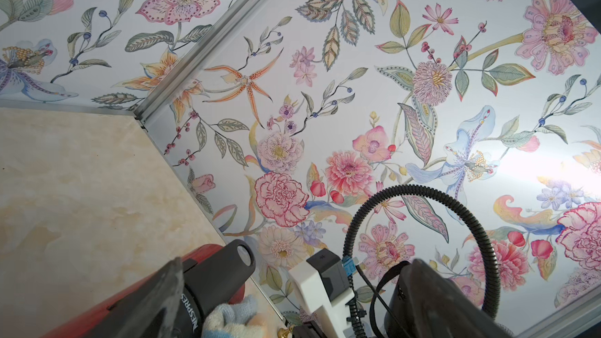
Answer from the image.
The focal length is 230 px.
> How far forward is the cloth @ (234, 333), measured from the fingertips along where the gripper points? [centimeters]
3.6 cm
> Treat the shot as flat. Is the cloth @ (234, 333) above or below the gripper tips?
below
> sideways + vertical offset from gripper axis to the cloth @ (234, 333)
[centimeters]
4.8 cm to the left / 11.7 cm down
